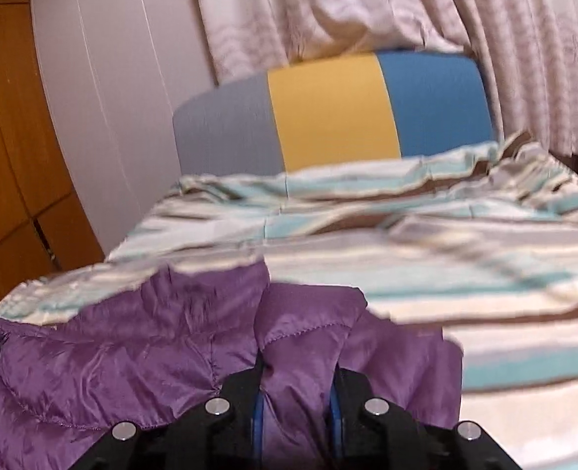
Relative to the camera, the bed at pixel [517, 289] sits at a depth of 27.4 cm.
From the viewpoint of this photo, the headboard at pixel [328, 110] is 93.0 cm away.
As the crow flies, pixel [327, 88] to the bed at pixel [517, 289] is 85.2 cm.
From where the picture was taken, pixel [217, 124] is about 99.8 cm away.
